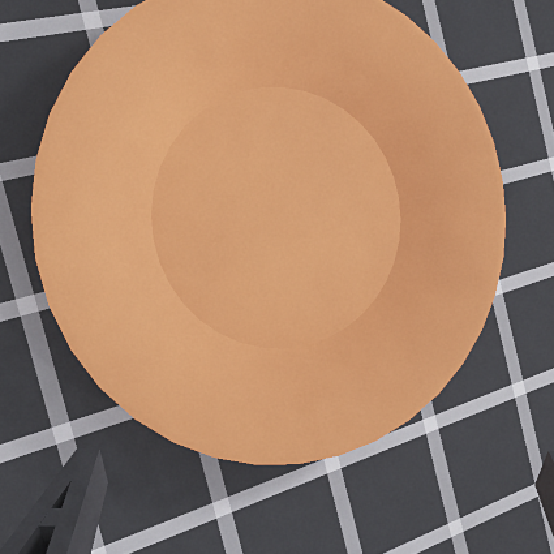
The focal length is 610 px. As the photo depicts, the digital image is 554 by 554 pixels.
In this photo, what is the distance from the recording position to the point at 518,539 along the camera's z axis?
0.254 meters

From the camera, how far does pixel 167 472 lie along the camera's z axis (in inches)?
8.26

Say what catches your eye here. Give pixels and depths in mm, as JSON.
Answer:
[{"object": "plate", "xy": [269, 215], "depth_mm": 214}]

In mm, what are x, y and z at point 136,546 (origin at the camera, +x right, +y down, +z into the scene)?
(-47, 90, 207)

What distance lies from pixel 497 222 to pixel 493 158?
24 mm

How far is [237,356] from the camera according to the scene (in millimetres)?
210

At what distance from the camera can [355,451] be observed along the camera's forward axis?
0.757 feet

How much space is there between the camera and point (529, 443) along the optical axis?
0.835ft

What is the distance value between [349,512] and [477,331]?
0.270 ft

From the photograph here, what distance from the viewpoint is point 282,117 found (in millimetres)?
214

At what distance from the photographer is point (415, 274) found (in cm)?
22.8

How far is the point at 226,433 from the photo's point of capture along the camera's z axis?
198mm

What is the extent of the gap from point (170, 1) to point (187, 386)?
122mm

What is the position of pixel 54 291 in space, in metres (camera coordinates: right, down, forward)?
(-0.066, 0.004, 0.180)
